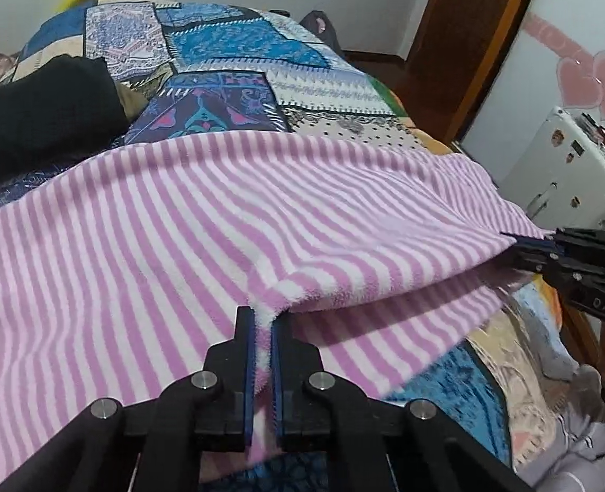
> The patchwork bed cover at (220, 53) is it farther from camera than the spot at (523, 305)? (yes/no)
yes
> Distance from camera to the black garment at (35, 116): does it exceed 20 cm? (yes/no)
yes
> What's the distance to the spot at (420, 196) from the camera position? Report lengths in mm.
280 mm
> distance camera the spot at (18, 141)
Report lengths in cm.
24.0 cm
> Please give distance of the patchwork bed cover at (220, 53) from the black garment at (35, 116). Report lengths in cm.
29.3 cm
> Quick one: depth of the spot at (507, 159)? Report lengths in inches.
47.0 in
